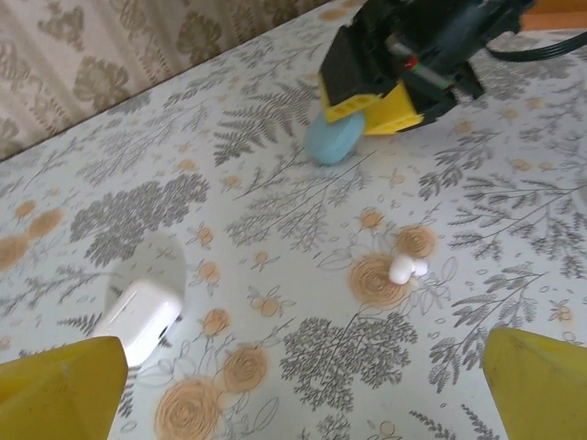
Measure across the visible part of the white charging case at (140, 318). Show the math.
Actual span ≈ 4.2 cm
Endpoints: (116, 299), (163, 337)
Span in pixels = sqrt((163 - 116)^2 + (337 - 299)^2) = 60 px
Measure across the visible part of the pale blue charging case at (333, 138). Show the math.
Actual span ≈ 5.0 cm
Endpoints: (303, 140), (358, 137)
Span in pixels = sqrt((358 - 303)^2 + (140 - 137)^2) = 55 px
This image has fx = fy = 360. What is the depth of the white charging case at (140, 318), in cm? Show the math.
Distance from the camera = focal length * actual span / span in pixels = 360 * 4.2 / 60 = 25.2 cm
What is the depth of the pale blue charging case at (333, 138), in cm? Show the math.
Distance from the camera = focal length * actual span / span in pixels = 360 * 5.0 / 55 = 32.7 cm
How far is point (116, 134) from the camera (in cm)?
41.2
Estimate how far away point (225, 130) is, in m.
0.384
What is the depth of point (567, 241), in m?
0.245
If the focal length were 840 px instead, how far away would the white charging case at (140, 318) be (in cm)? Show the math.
Distance from the camera = focal length * actual span / span in pixels = 840 * 4.2 / 60 = 58.8 cm
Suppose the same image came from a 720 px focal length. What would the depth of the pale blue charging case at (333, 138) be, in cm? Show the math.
Distance from the camera = focal length * actual span / span in pixels = 720 * 5.0 / 55 = 65.5 cm
